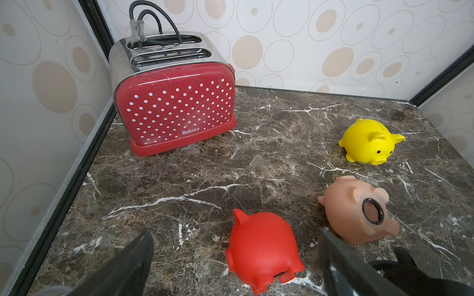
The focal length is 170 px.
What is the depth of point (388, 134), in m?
0.415
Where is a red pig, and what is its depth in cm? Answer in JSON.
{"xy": [262, 246], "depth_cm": 24.9}
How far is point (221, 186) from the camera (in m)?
0.395
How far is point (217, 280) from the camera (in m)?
0.299
